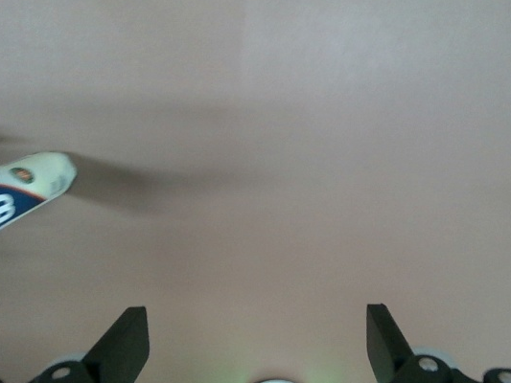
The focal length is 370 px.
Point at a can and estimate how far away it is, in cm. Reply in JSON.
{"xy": [17, 194], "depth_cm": 46.7}
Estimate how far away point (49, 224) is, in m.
0.632
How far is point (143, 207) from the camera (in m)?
0.626
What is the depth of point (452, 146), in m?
0.603
